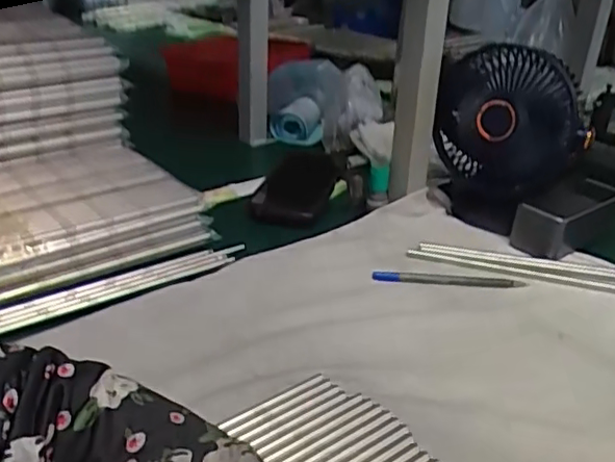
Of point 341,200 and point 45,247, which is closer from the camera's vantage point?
point 45,247

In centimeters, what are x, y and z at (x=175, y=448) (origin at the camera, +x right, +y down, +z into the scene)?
(-5.3, 8.7, 24.8)

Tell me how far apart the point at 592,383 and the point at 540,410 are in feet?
0.18

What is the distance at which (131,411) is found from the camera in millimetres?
258

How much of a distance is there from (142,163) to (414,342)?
14.41 inches

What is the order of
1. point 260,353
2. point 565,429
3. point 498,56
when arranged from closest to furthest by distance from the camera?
point 565,429 < point 260,353 < point 498,56

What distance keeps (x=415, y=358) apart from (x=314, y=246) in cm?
20.0

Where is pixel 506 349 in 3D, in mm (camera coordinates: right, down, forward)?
(156, 93, 487)

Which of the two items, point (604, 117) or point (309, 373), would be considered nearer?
point (309, 373)

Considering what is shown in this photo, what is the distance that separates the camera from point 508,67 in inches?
24.41

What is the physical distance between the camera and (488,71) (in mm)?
651

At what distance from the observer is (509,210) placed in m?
0.65

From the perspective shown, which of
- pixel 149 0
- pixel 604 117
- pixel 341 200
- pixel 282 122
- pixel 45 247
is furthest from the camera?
pixel 149 0

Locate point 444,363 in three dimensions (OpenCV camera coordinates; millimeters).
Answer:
(103, 100, 466)

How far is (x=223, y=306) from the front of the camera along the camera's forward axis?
1.749ft

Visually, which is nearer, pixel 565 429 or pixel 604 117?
pixel 565 429

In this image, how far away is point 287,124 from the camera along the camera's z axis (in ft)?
3.12

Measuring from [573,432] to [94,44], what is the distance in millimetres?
598

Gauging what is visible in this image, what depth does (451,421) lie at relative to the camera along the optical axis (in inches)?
16.36

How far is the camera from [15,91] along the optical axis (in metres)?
0.64

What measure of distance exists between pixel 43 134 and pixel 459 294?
0.46 m

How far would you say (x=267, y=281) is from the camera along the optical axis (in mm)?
574

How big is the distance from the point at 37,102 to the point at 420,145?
0.42 meters
